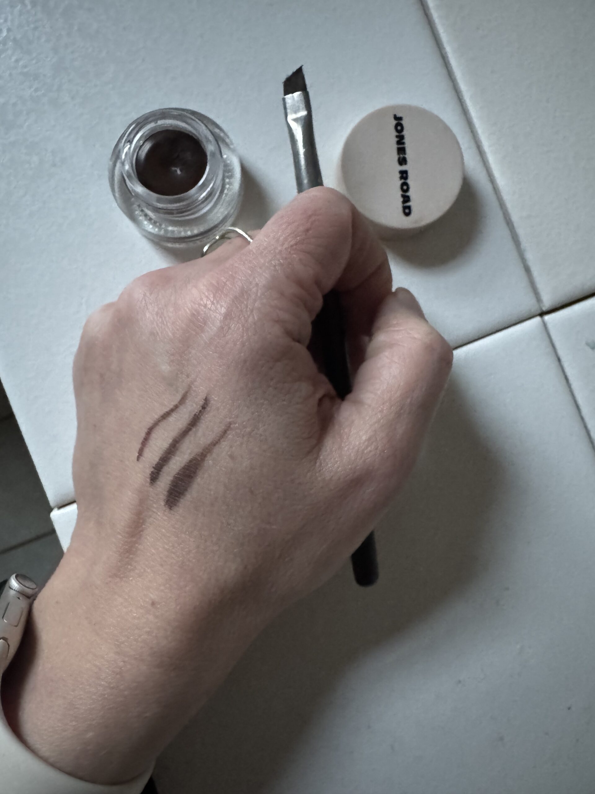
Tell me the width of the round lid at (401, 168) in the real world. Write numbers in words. thirty-six millimetres
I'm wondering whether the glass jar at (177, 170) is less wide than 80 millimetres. yes
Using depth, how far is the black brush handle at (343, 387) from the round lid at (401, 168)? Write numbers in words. sixty-eight millimetres
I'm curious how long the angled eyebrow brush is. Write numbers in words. one hundred thirty-nine millimetres
